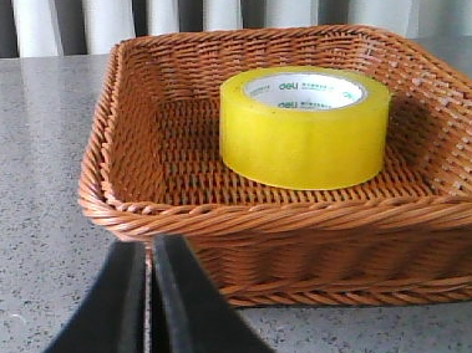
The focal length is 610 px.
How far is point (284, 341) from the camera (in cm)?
27.7
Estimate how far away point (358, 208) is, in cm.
25.2
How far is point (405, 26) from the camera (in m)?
0.768
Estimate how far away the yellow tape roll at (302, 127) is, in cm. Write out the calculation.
Physical size ≈ 10.5 cm
Edges: (221, 128), (385, 128)
Apparent size = 385 - 221 = 164 px
Distance = focal length · physical size / apparent size = 610 · 10.5 / 164 = 39.1 cm
